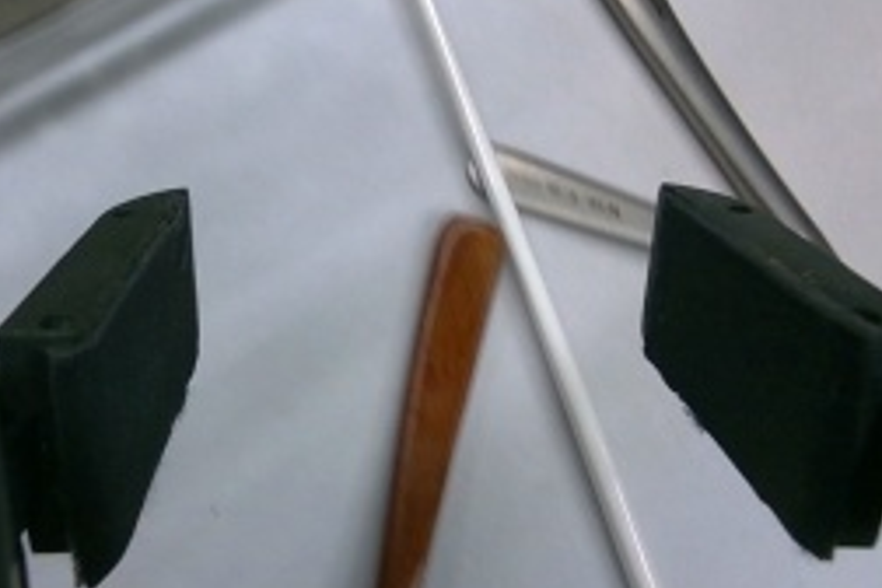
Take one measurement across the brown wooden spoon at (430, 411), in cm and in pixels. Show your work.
Real size ≈ 1.3 cm
Edges: (405, 405), (460, 419)
Size in pixels = √((460 - 405)² + (419 - 405)²) = 57 px
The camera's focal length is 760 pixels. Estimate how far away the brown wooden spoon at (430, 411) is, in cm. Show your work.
Distance from the camera = focal length · real size / size in pixels = 760 · 1.3 / 57 = 17.3 cm
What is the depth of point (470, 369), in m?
0.17
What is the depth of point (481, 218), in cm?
18.5
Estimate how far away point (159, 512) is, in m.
0.16
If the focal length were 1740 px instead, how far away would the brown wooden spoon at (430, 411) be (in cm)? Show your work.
Distance from the camera = focal length · real size / size in pixels = 1740 · 1.3 / 57 = 39.7 cm
